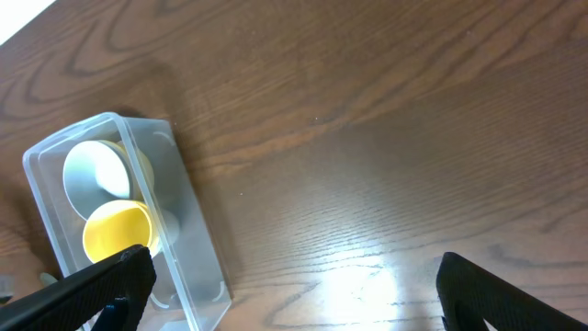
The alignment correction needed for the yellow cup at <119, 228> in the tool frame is 0.212 metres left and 0.151 metres down.
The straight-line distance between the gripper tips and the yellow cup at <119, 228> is 0.344 metres.
